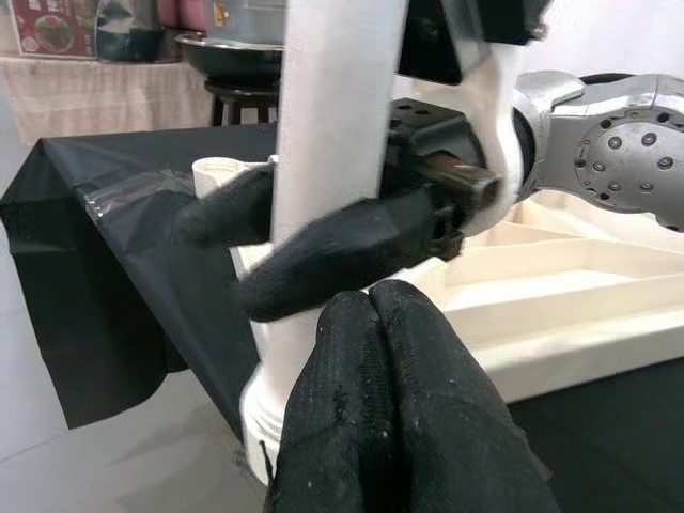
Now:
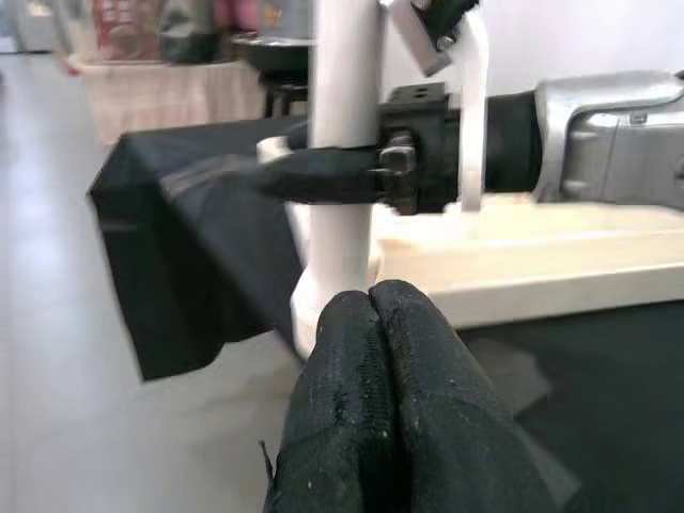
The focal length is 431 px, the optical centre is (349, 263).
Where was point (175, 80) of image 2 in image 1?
[112, 80]
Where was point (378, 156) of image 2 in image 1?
moved
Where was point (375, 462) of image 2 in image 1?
on the gripper
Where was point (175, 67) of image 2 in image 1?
[112, 65]
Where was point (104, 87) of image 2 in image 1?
[27, 83]
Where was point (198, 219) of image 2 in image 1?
[128, 247]
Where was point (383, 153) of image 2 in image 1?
moved
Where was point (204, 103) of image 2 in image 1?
[145, 106]
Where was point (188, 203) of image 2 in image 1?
[117, 227]
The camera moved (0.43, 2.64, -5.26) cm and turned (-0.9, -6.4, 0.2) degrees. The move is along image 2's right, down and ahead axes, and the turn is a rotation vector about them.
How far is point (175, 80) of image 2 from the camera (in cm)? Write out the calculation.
Same point in image 1: (112, 80)
Lens distortion: small
With the camera's turn undone = (112, 80) rotated by (0.9, 6.4, -0.2) degrees = (169, 83)
Disparity in x = 169 − 175 = -6 px, too small to triangulate
Depth by eye ≈ 109.6 cm
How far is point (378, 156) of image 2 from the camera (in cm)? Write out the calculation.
Same point in image 1: it moved, so can't triangulate
Depth by eye ≈ 20.0 cm
